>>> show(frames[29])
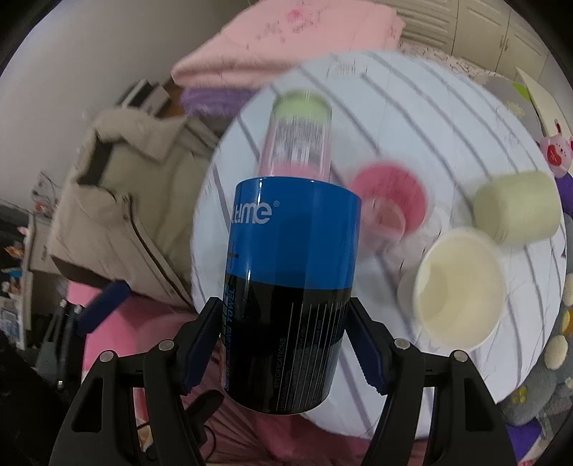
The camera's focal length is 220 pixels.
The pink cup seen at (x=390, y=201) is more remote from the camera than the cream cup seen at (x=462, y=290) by 0.054 m.
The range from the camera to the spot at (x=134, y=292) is 0.488 m.
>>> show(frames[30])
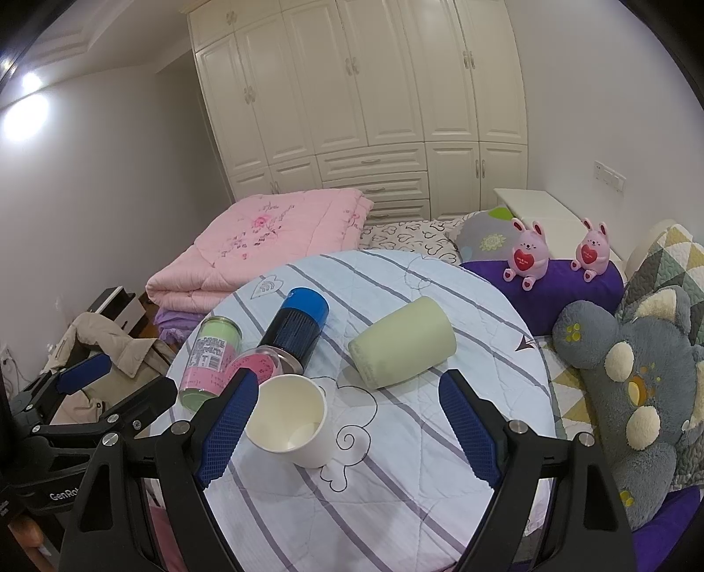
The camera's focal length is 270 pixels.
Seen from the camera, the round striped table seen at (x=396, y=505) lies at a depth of 0.189 m.
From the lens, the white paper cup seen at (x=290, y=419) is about 0.247 m away.
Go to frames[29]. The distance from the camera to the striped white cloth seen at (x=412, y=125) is 0.206 m.
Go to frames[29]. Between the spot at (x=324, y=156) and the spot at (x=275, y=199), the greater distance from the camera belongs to the spot at (x=324, y=156).
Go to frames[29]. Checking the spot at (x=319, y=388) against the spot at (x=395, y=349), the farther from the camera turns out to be the spot at (x=319, y=388).
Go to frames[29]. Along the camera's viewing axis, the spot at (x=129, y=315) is 0.491 m out.
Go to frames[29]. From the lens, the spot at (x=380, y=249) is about 0.184 m away.
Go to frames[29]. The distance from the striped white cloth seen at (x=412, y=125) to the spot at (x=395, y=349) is 0.256 m.
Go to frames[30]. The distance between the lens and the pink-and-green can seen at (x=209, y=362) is 0.294 m.
